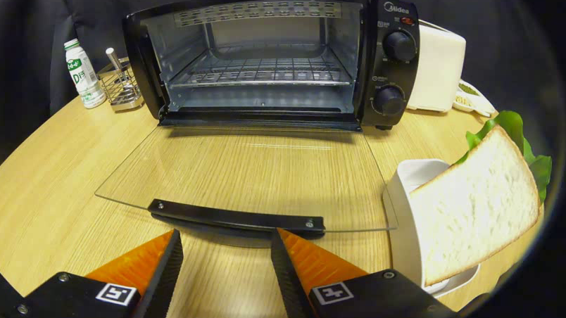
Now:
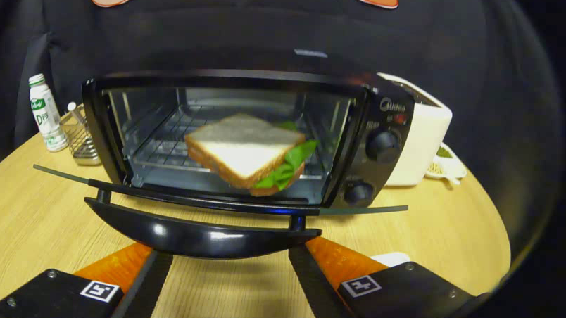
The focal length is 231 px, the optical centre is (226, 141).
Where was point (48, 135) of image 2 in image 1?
[85, 92]
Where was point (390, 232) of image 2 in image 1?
[428, 151]
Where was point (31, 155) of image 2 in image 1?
[67, 118]
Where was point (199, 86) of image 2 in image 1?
[226, 0]
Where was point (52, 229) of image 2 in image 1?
[89, 167]
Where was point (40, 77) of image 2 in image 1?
[74, 41]
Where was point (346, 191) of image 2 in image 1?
[375, 95]
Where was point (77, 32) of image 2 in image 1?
[101, 10]
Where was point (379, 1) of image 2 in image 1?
out of view
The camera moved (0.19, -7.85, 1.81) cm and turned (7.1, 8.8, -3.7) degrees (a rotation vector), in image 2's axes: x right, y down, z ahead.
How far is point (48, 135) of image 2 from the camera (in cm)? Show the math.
Same point in image 1: (85, 92)
Lens distortion: too large to triangulate
Depth by eye ≈ 36.2 cm
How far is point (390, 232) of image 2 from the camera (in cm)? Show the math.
Same point in image 1: (428, 151)
Lens distortion: too large to triangulate
Depth by eye ≈ 22.1 cm
